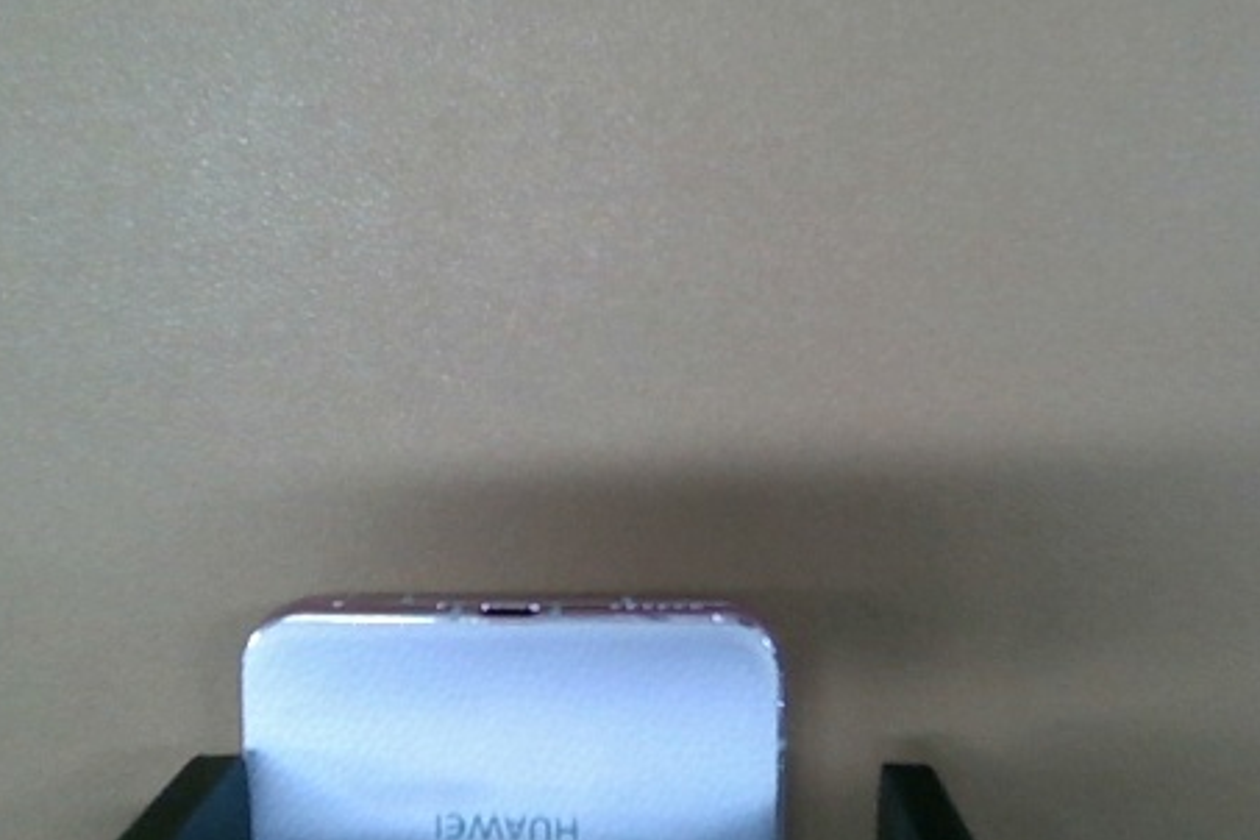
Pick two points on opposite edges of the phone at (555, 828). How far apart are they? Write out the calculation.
True span: about 7.2 cm
Endpoints: (254, 828), (780, 828)
Apparent span = 780 - 254 = 526 px
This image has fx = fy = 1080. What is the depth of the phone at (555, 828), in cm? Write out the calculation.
Distance from the camera = focal length * true span / apparent span = 1080 * 7.2 / 526 = 14.8 cm
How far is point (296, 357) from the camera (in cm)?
16.3
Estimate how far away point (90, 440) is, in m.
0.163
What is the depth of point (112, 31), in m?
0.161
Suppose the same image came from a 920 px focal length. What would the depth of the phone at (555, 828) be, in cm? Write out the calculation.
Distance from the camera = focal length * true span / apparent span = 920 * 7.2 / 526 = 12.6 cm
